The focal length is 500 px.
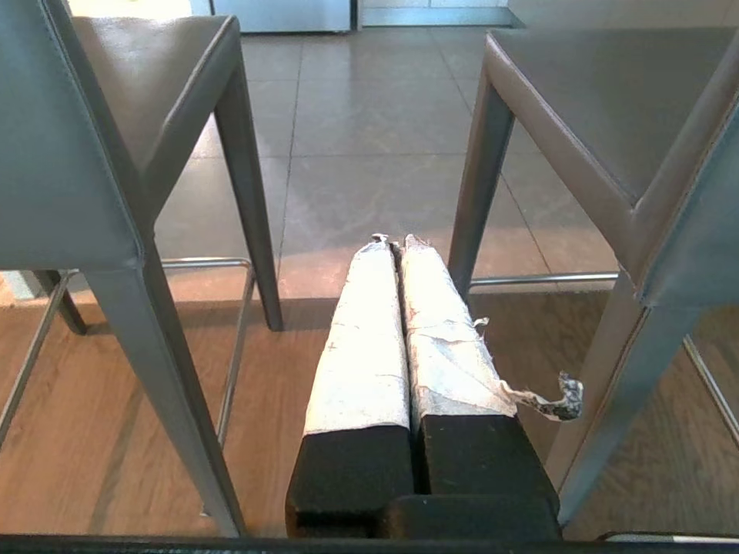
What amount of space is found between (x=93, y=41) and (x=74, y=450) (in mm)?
618

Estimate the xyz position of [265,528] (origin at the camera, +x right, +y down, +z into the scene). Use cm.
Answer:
(-15.1, 36.8, 72.1)

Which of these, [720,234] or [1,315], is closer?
[720,234]

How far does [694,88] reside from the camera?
45.5cm

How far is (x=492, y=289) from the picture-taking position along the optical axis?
107.4 cm

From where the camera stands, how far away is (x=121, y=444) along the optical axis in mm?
791

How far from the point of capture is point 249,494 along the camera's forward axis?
749 mm

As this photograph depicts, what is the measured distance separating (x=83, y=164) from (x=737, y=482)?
95.4 centimetres

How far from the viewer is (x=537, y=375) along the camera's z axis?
915mm

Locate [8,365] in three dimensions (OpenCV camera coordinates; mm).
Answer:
(-664, 162, 889)

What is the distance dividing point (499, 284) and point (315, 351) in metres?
0.41

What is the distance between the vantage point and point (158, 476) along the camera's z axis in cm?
75.6

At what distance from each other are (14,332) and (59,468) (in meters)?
0.34

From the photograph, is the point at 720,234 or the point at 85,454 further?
the point at 85,454

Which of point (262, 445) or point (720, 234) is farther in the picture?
point (262, 445)

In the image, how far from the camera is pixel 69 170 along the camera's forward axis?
280mm

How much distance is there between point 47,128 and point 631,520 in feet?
2.78

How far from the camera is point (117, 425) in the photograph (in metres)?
0.81

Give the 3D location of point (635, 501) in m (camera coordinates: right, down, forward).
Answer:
(0.397, 0.335, 0.754)

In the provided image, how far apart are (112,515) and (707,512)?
874 mm

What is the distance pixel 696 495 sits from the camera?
761 mm
